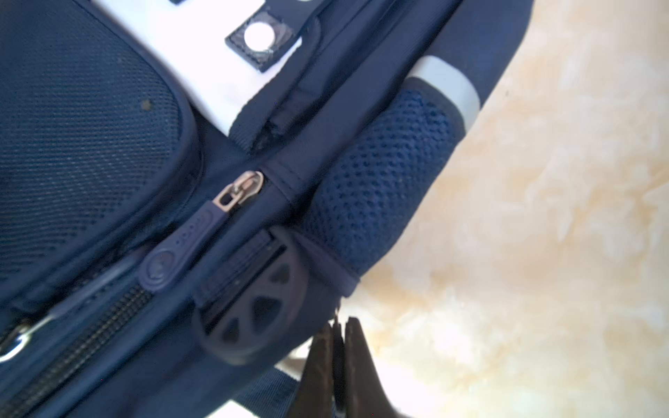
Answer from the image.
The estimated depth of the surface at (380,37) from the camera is 4.5in.
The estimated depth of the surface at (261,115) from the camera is 4.0in.
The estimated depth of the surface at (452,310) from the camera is 5.7in.
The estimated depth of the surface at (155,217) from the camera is 3.9in.
